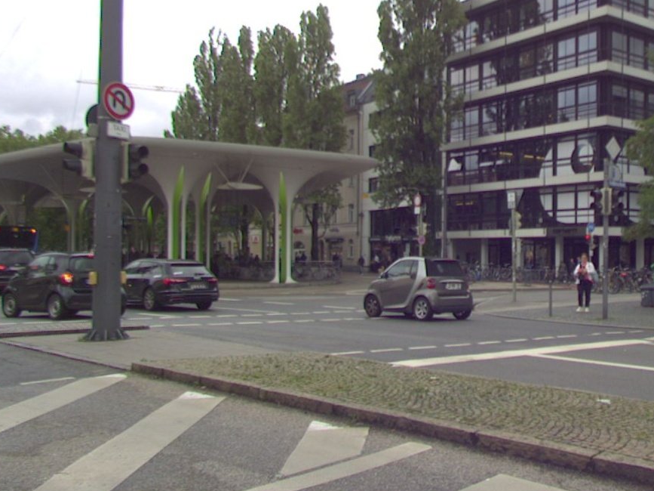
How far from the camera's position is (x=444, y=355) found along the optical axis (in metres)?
11.0

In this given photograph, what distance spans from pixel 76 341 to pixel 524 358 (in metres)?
7.21

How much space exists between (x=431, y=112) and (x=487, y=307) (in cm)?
3892

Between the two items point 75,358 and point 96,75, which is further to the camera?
point 96,75

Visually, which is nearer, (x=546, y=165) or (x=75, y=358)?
(x=75, y=358)

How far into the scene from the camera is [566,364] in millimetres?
9910

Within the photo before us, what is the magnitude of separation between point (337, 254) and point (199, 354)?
69.2 meters

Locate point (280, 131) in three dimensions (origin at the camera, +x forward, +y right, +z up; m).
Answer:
(79.95, -4.51, 11.42)

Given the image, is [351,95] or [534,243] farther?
[351,95]

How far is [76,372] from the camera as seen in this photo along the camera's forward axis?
32.3 feet

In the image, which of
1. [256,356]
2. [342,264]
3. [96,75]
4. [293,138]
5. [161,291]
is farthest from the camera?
[342,264]

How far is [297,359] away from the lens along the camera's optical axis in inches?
390

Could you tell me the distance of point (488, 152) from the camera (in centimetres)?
5922

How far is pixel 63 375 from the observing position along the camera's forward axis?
9.53m

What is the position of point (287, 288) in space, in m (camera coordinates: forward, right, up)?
(40.34, -1.88, -2.15)

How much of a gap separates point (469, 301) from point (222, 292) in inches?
287

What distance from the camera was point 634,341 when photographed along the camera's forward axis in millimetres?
13109

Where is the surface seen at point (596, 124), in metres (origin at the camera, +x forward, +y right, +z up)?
(47.39, 17.70, 7.83)

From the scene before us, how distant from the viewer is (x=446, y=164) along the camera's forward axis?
63.8m

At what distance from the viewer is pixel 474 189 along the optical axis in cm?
5820

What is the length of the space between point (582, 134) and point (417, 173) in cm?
1247

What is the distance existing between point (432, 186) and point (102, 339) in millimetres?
43961

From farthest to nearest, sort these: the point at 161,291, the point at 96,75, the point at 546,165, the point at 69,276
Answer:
the point at 546,165 → the point at 161,291 → the point at 69,276 → the point at 96,75
